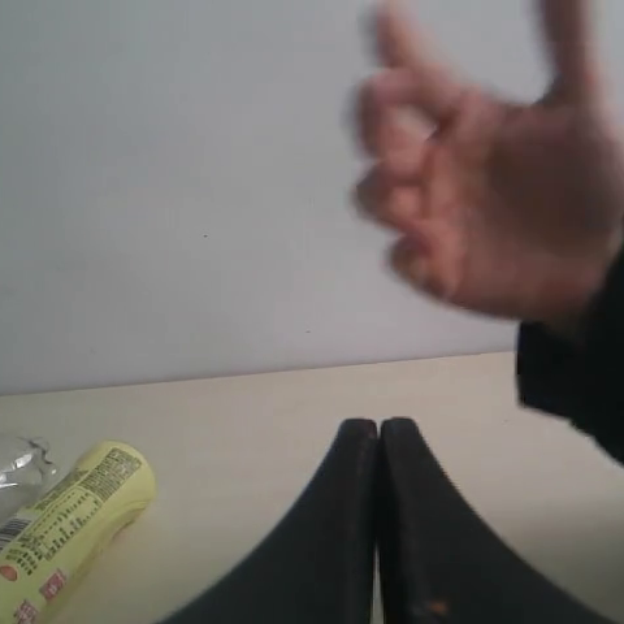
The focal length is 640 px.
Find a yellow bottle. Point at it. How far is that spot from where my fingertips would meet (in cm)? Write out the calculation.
Where the fingertips would meet: at (383, 467), depth: about 12.0 cm
Yellow bottle: at (52, 527), depth: about 41.2 cm
Ahead = object depth - fingertip depth = 41.2 - 12.0 = 29.2 cm
Right of the fingertips: about -20.7 cm
Down from the fingertips: about 11.9 cm
Total distance = sqrt(ahead^2 + right^2 + down^2) = sqrt(29.2^2 + (-20.7)^2 + 11.9^2) = 37.7 cm
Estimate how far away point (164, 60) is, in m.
0.60
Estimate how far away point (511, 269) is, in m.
0.25
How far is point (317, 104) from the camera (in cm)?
61.8
